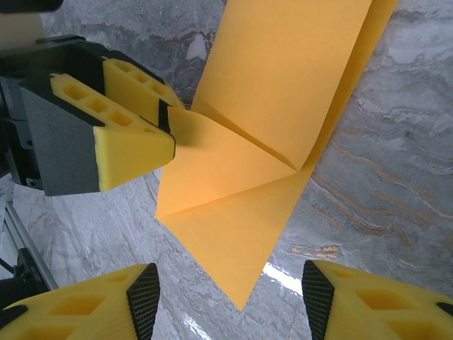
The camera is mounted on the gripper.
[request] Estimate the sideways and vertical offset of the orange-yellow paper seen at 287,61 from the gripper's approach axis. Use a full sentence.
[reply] To line the gripper up with the orange-yellow paper seen at 287,61 in its own frame, it should move 2.8 centimetres to the right and 6.2 centimetres up.
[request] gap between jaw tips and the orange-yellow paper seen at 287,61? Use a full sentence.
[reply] The orange-yellow paper seen at 287,61 sits 10.1 centimetres from the gripper's fingertips.
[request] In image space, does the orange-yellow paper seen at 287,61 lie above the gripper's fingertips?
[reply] Yes.
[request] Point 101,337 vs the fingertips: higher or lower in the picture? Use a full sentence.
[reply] In the picture, point 101,337 appears lower than the fingertips.
